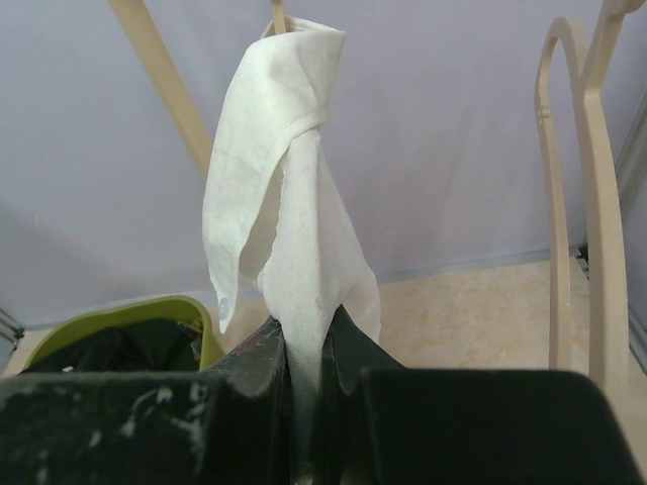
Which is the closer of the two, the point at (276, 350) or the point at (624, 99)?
The point at (276, 350).
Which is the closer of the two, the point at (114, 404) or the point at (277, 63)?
The point at (114, 404).
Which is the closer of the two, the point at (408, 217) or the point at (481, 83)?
The point at (481, 83).
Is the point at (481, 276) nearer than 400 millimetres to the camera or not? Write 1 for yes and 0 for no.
0
